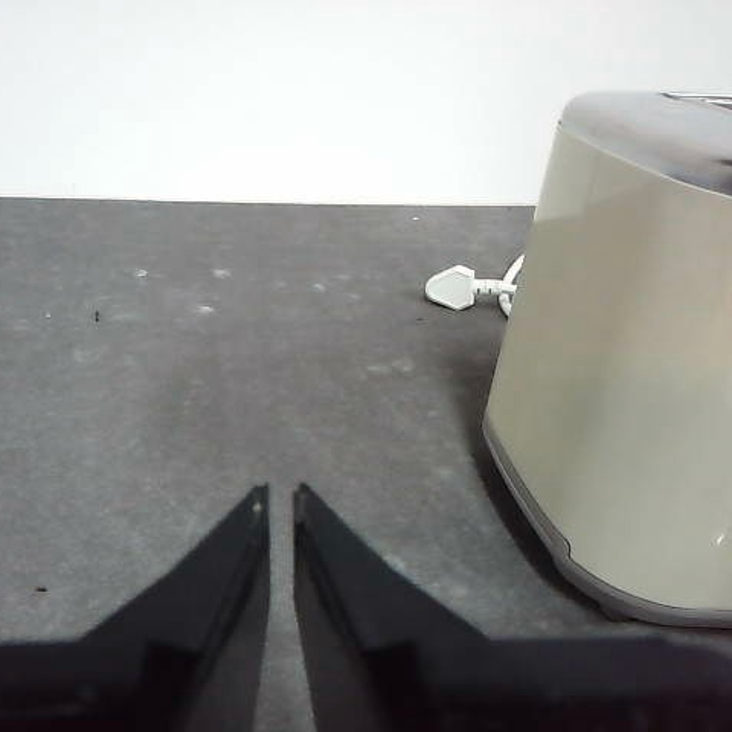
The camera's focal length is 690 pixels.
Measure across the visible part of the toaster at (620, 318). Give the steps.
Physical size ≈ 19.7 cm
Endpoints: (620, 93), (620, 613)
Apparent size = 613 − 93 = 520 px
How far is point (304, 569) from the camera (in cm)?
10.7
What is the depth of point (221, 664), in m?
0.082
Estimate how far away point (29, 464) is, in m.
0.340
